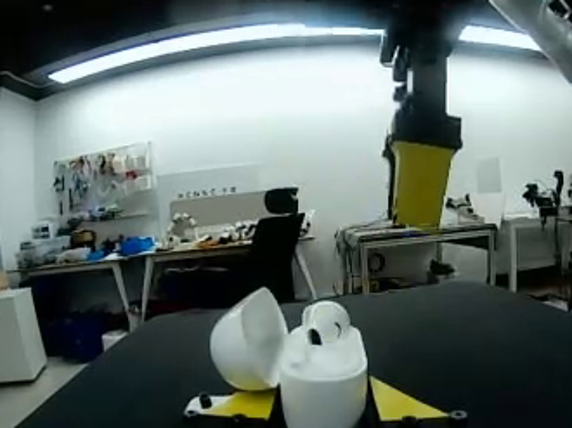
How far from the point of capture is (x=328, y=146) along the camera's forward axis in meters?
3.11

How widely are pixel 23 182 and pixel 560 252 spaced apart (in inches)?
217.80

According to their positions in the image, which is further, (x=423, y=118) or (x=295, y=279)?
(x=295, y=279)

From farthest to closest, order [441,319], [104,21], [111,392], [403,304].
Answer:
[104,21] → [403,304] → [441,319] → [111,392]

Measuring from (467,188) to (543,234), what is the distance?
3.523ft

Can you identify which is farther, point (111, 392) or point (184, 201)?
point (184, 201)

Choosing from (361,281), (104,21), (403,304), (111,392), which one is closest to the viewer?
(111,392)

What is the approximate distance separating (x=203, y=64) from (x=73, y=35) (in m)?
1.38

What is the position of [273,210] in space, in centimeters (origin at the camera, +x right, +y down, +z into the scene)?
(-7.7, -2.1, 215.2)

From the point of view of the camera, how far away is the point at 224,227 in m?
3.08

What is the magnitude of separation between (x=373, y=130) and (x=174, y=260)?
6.584 ft

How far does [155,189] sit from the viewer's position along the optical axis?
3155mm

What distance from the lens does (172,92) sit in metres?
3.20

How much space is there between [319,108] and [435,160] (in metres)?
3.13

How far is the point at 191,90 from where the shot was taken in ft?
10.47

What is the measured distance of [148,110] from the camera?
3202 millimetres

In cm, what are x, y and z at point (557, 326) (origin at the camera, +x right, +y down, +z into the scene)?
(35.4, 14.4, 36.7)

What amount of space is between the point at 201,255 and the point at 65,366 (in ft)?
4.67

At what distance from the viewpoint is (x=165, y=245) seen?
2934 mm

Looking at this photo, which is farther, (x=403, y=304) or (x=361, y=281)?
(x=361, y=281)

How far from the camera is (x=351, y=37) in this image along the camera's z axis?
3152 mm

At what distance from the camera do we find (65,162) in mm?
3218

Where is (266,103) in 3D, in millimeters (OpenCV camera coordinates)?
(-191, -985, 3154)
